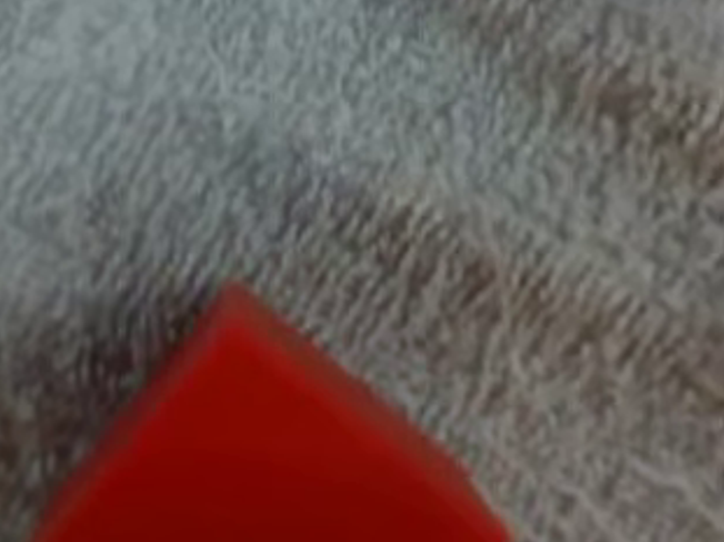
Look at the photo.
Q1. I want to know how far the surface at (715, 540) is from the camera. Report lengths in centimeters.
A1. 20.0 centimeters from the camera.

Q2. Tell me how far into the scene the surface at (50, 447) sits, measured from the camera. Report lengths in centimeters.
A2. Roughly 18.9 centimeters from the viewpoint.

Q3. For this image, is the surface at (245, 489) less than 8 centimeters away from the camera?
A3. no

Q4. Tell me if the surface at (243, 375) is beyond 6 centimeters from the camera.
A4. yes

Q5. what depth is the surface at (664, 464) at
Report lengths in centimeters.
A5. Roughly 19.7 centimeters.

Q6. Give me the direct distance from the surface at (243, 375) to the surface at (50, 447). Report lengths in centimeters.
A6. Somewhere around 4.9 centimeters.

